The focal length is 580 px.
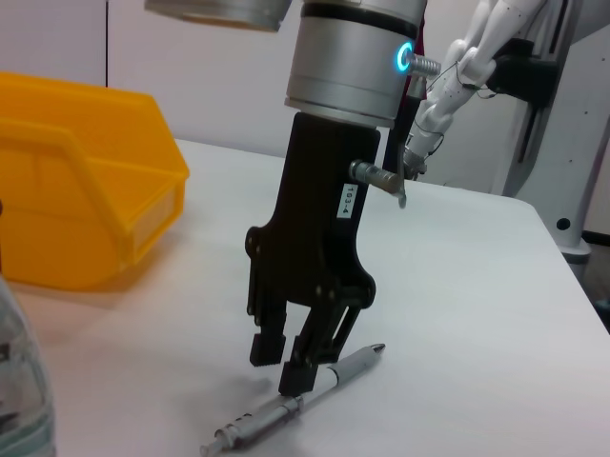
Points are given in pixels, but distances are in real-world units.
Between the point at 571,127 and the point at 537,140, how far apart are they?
4.36 inches

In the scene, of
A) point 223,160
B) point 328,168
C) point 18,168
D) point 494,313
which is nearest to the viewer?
point 328,168

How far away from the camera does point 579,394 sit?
0.382 m

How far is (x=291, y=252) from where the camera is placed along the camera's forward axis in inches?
11.39

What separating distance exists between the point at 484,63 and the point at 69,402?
1.717 m

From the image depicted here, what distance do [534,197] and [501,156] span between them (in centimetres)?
20.8

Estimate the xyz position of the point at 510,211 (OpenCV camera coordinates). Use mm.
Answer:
(256, -24, 707)

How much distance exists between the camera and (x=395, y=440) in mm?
319

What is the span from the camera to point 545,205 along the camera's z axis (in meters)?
1.968

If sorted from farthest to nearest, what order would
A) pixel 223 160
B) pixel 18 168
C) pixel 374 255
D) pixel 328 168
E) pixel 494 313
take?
pixel 223 160 → pixel 374 255 → pixel 494 313 → pixel 18 168 → pixel 328 168

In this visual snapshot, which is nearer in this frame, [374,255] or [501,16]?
[374,255]

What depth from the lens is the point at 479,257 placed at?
568mm

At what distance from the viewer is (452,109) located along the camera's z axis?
1850mm

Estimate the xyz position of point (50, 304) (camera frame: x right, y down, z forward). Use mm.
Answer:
(-168, 50, 396)

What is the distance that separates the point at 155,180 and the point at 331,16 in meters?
0.272

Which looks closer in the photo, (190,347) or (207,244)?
(190,347)

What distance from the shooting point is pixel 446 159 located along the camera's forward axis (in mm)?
2455

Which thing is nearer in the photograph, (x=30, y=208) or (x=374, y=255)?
(x=30, y=208)

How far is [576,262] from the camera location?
1940 millimetres

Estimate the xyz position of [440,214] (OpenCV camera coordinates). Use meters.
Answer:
(0.163, -0.019, 0.666)

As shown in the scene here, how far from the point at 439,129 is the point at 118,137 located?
60.77 inches

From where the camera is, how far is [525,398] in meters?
0.370

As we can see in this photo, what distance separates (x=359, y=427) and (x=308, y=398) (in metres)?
0.034
